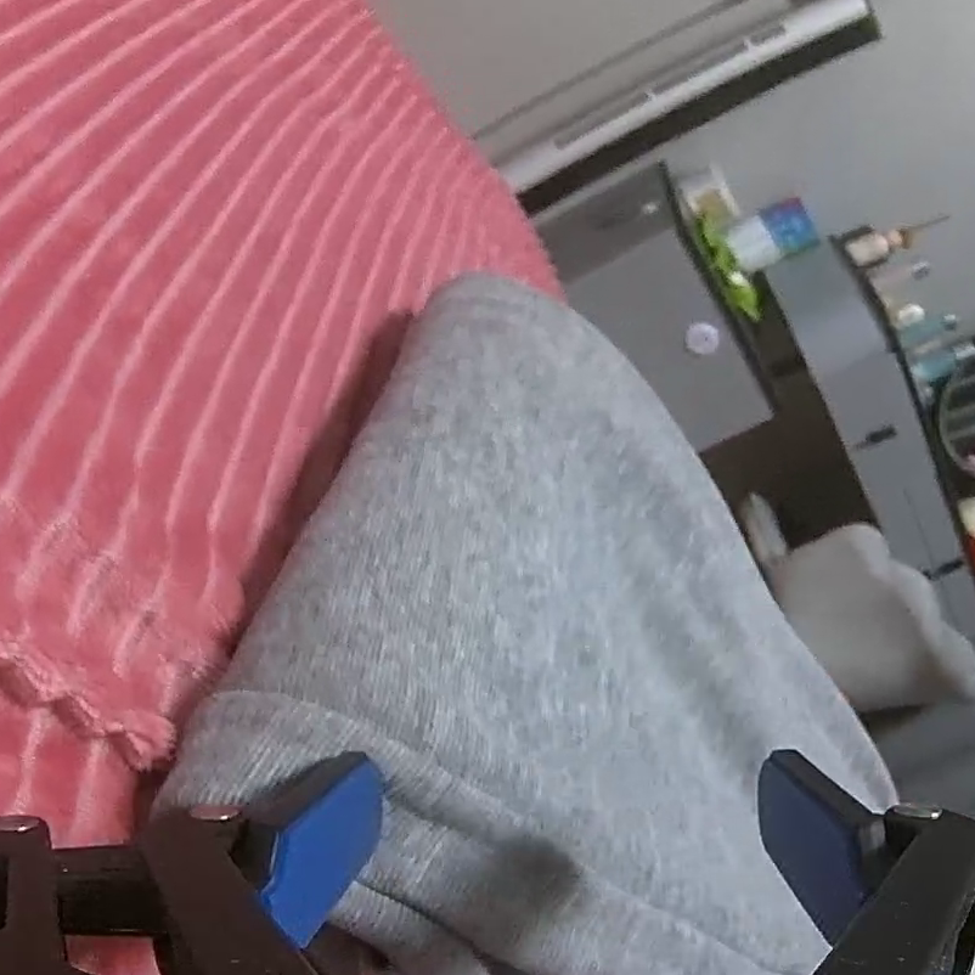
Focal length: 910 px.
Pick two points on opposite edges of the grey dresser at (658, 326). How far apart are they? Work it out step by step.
Actual size ≈ 49.7 cm
Endpoints: (596, 193), (713, 444)
Size in the image = √((713 − 596)² + (444 − 193)²) = 277 px
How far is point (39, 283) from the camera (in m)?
0.17
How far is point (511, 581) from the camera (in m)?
0.22
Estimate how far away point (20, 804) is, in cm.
12.8
